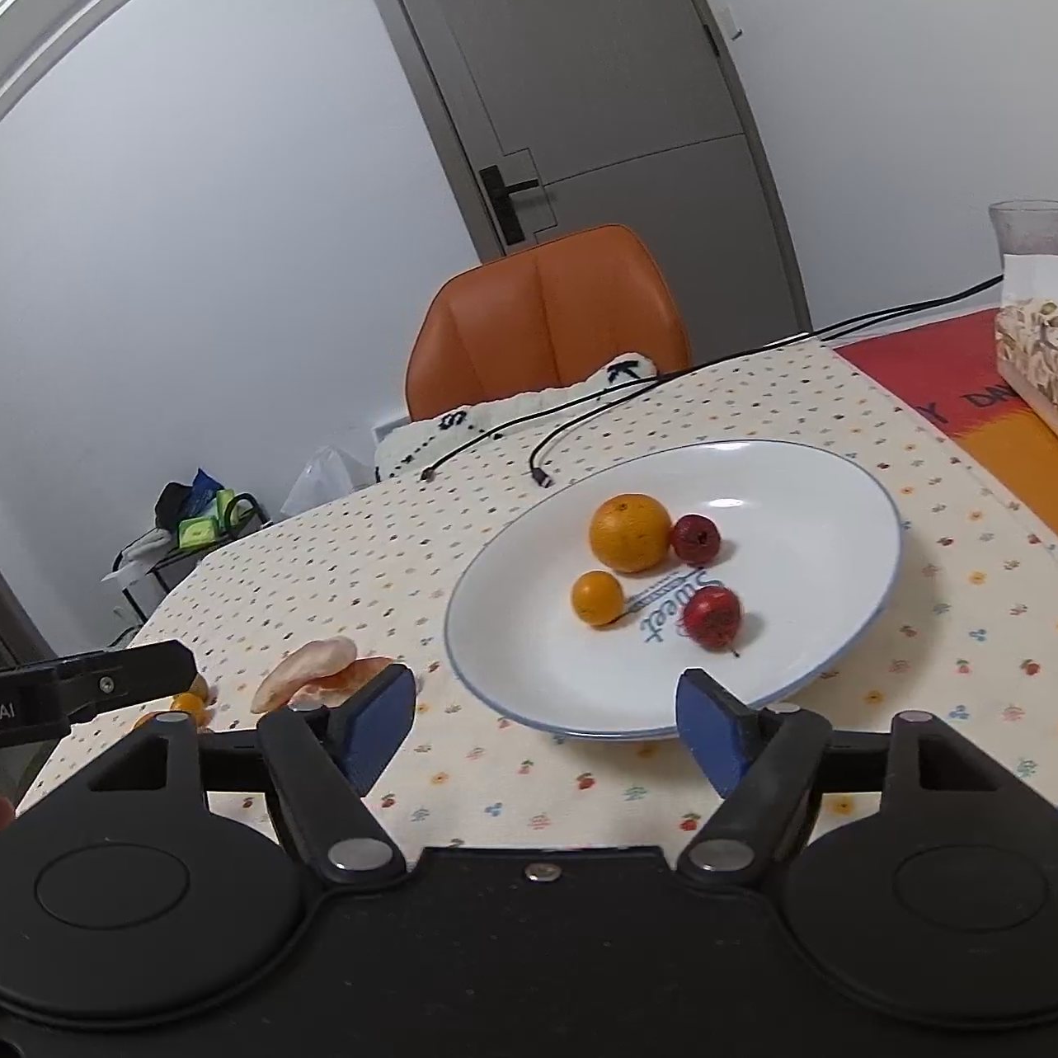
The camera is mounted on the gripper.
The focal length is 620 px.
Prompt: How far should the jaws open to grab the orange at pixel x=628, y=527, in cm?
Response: 4.1 centimetres

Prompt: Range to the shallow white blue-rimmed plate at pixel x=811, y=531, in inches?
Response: 10.9 inches

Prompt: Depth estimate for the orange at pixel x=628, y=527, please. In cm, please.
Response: 30.3 centimetres

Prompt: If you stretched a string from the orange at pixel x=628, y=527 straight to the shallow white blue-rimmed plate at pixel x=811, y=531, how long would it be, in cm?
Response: 9.1 centimetres

